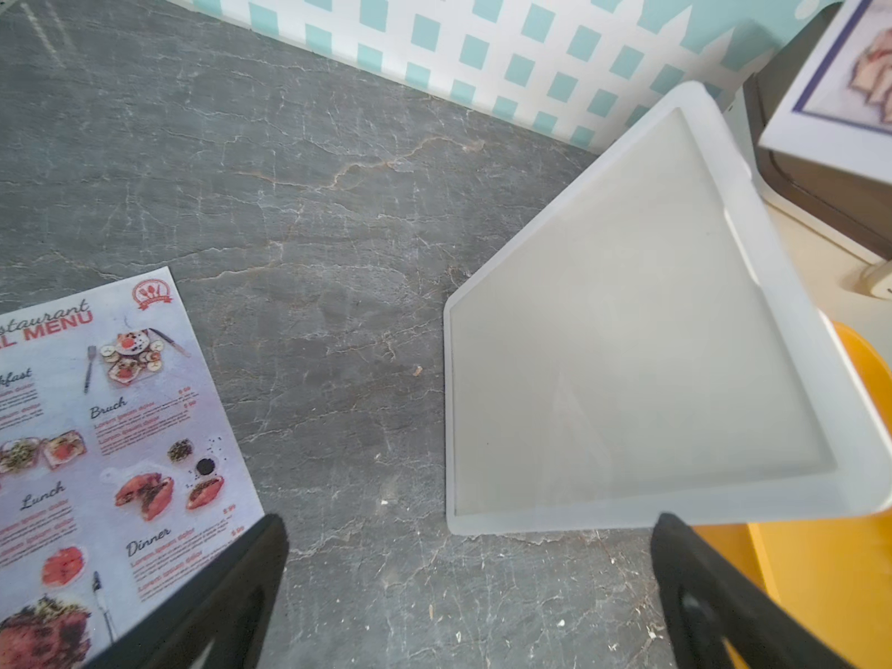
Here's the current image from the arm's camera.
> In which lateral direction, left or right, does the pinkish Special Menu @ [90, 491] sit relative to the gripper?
Easy: left.
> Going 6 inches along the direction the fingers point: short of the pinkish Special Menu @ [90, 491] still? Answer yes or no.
No
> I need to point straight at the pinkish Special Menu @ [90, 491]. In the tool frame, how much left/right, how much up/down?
It's 8.1 inches left and 3.2 inches down.
